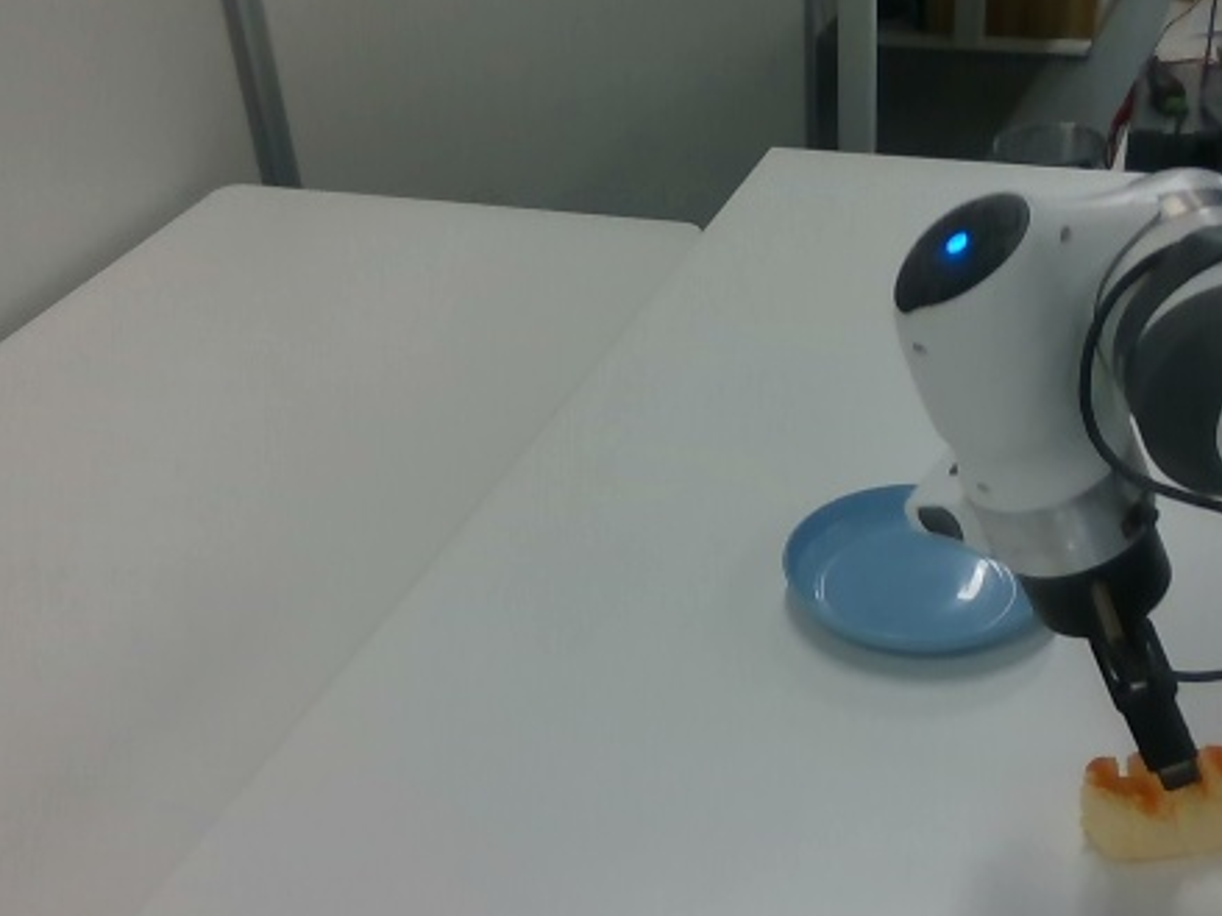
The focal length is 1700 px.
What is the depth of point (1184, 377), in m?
0.700
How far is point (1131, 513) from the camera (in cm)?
83.3
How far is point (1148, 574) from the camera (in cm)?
86.6
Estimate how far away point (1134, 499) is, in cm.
83.1
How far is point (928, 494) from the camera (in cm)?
89.4
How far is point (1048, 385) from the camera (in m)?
0.773
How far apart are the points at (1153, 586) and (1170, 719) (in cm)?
6.9
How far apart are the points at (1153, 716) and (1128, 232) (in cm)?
25.7
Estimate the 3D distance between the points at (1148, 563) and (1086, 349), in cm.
13.7
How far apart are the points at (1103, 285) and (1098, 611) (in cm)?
17.7
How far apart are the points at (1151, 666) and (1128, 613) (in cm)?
3.8
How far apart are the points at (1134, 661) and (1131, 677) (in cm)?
1.3
